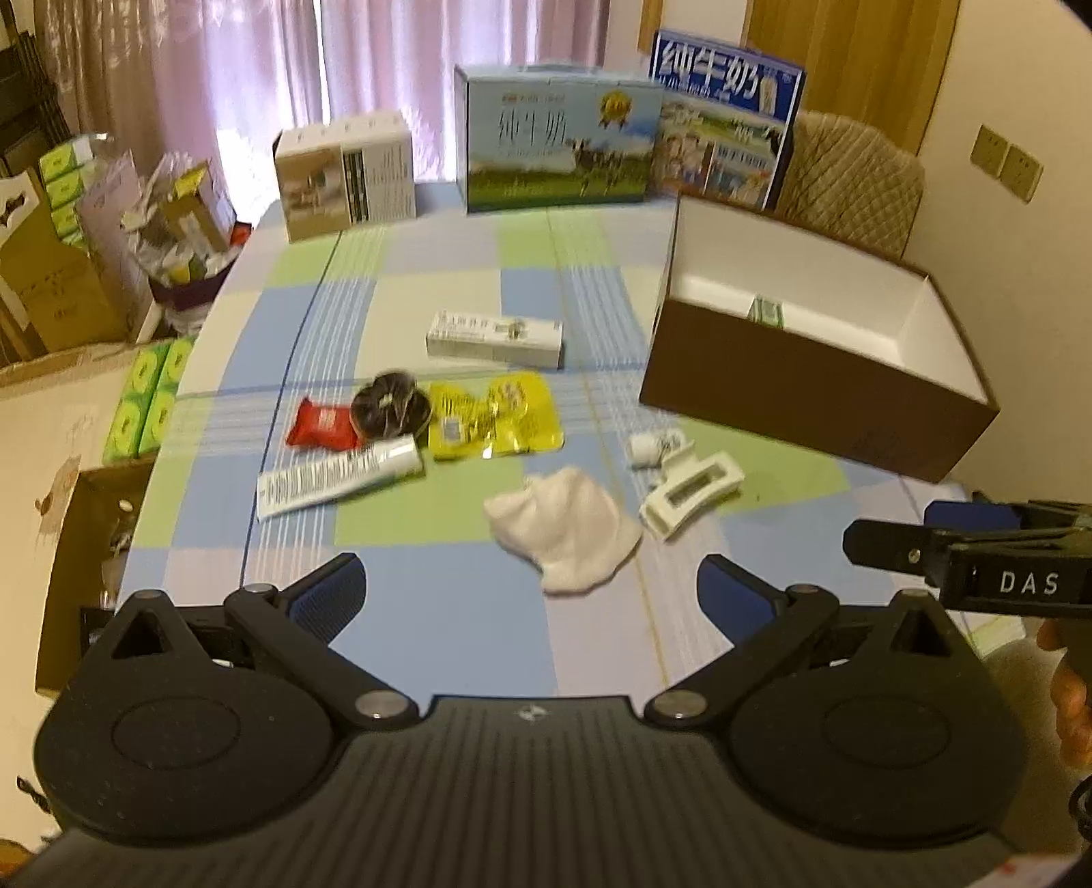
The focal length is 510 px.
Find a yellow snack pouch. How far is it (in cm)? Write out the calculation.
Position in the image: (513, 417)
Endpoints: (431, 424), (555, 409)
Apparent size = sqrt((555 - 431)^2 + (424 - 409)^2) = 125 px
True size: about 10.4 cm
Distance from the camera = focal length * true size / apparent size = 510 * 10.4 / 125 = 42.4 cm
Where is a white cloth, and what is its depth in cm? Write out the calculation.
Position in the image: (563, 522)
Endpoints: (527, 557), (602, 488)
Apparent size = sqrt((602 - 527)^2 + (557 - 488)^2) = 102 px
True size: about 6.7 cm
Distance from the camera = focal length * true size / apparent size = 510 * 6.7 / 102 = 33.5 cm
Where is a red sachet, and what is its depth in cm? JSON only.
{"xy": [320, 423], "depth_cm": 39.4}
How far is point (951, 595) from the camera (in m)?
0.12
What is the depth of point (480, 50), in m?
1.21
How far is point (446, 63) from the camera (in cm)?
124.3
